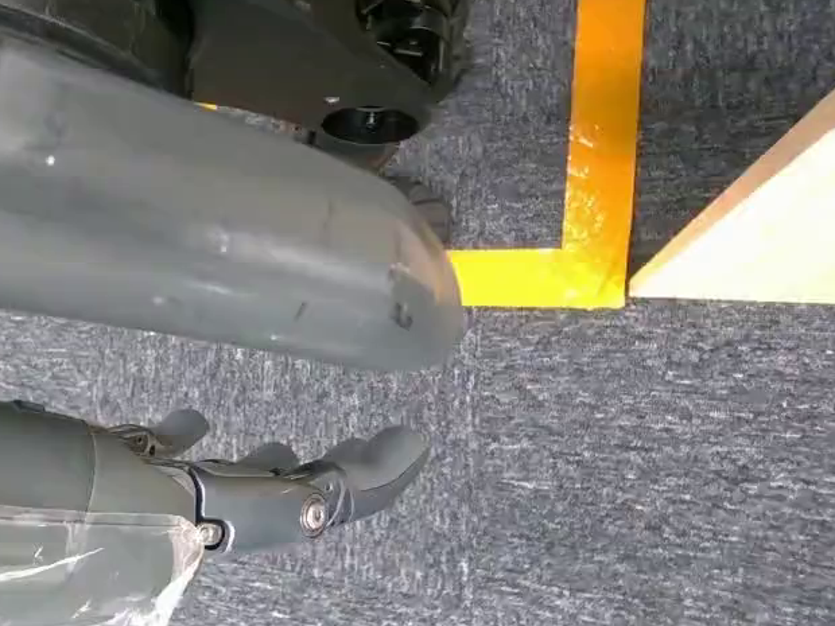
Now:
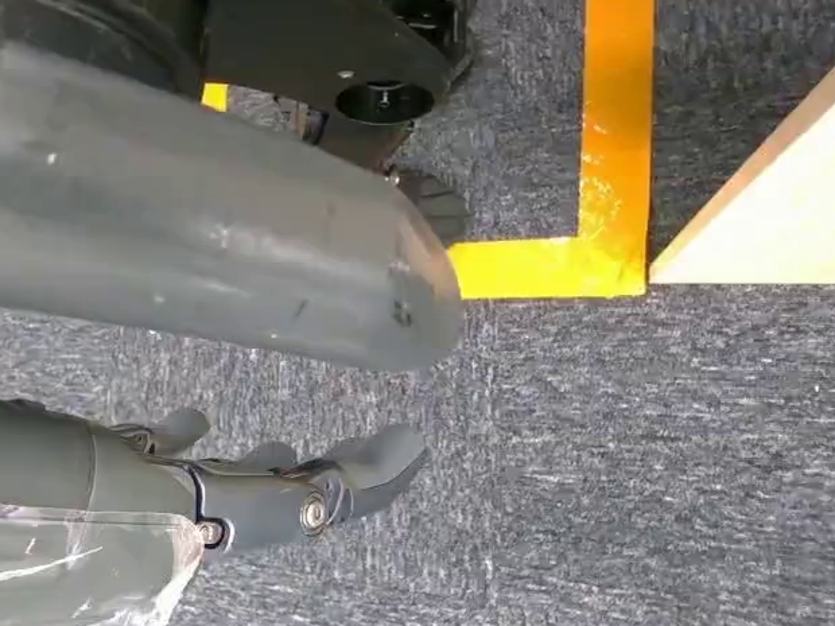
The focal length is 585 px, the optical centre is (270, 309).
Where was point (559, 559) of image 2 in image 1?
[533, 563]
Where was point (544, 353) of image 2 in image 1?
[525, 362]
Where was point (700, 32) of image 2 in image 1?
[688, 49]
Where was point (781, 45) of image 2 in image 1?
[765, 65]
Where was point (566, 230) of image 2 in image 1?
[550, 241]
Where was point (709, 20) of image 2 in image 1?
[696, 38]
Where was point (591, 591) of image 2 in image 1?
[563, 595]
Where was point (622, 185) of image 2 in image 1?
[606, 198]
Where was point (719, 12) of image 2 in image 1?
[706, 31]
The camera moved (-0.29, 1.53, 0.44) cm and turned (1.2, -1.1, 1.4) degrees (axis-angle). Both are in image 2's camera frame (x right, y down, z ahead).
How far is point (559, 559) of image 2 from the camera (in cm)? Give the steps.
In image 1: (533, 563)
Lens distortion: small
Without the rotation = (533, 563) rotated by (-1.2, 1.1, -1.4) degrees = (556, 573)
Disparity in y = 573 − 559 = 14 px
Pixels from centre = 573 − 309 = 264 px
Depth = (focal length × move down − pixels from centre × move ahead) / disparity = (585 × 1.53 − 264 × 0.44) / 14 = (895.05 − 116.16) / 14 = 778.89 / 14 = 55.6 cm
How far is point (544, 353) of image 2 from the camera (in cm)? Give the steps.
In image 1: (525, 362)
Lens distortion: small
Without the rotation = (525, 362) rotated by (-1.2, 1.1, -1.4) degrees = (540, 368)
Disparity in y = 368 − 353 = 15 px
Pixels from centre = 368 − 309 = 59 px
Depth = (focal length × move down − pixels from centre × move ahead) / disparity = (585 × 1.53 − 59 × 0.44) / 15 = (895.05 − 25.96) / 15 = 869.09 / 15 = 57.9 cm
